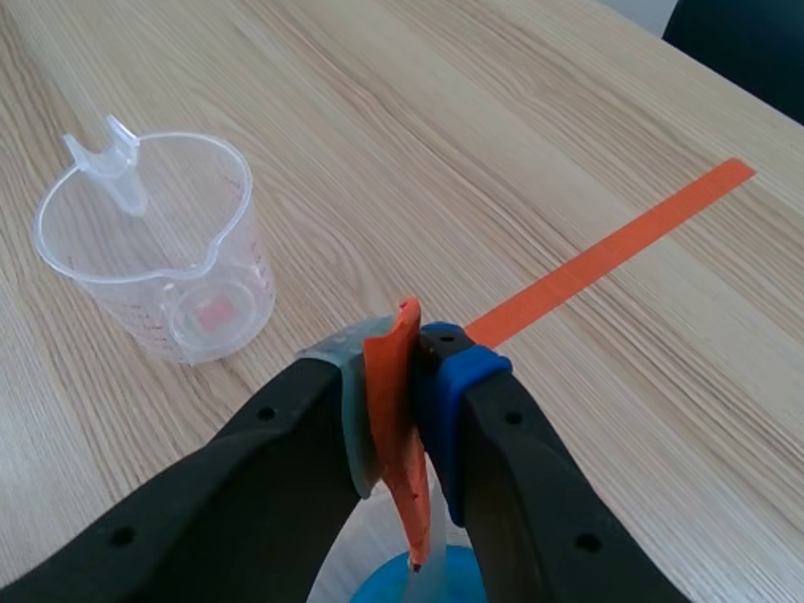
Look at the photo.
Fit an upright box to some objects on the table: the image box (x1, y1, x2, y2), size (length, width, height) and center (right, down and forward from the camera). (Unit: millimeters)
clear plastic measuring cup: [33, 116, 275, 363]; [98, 90, 88]; [-107, -22, 317] mm

